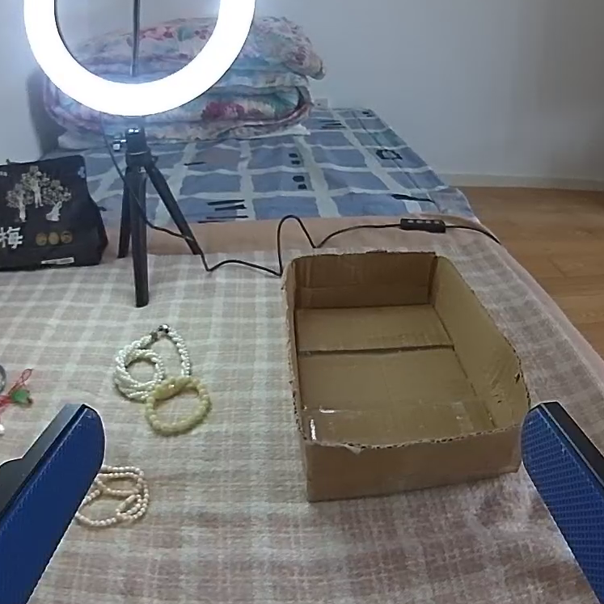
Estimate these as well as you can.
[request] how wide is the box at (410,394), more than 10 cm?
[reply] Yes
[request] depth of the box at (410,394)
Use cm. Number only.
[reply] 41.4
